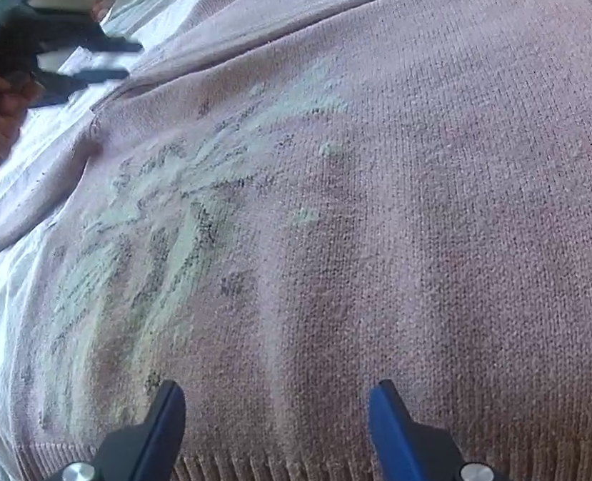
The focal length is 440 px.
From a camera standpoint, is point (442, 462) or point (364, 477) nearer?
point (442, 462)

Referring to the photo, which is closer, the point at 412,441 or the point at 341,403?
the point at 412,441

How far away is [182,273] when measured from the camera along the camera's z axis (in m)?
0.22

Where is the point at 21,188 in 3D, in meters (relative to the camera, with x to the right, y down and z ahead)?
(-0.357, -0.076, 0.491)

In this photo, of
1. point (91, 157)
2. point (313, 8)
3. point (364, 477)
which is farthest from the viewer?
point (91, 157)

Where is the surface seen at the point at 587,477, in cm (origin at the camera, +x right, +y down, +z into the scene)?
(10.2, 7.7, 10.9)

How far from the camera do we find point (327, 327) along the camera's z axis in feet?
0.55

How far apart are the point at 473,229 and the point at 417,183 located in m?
0.03

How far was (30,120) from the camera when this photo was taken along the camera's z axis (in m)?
0.66

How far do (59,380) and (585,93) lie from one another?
32.8 cm

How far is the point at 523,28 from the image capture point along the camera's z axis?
0.604 feet

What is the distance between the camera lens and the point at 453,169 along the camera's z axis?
17.1 cm

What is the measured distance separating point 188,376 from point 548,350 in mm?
150

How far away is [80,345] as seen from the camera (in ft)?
0.80

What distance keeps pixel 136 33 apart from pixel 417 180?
68.2cm

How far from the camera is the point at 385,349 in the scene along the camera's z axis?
15.3 cm

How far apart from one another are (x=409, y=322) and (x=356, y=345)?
0.073 feet

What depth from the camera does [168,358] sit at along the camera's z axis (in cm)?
19.9

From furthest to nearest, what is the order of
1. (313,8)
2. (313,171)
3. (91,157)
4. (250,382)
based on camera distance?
1. (91,157)
2. (313,8)
3. (313,171)
4. (250,382)

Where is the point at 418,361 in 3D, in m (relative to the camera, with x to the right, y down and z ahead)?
(0.043, 0.041, 0.144)

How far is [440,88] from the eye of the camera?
0.20 metres

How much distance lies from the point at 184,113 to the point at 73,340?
0.20 m

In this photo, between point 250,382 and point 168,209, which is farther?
point 168,209
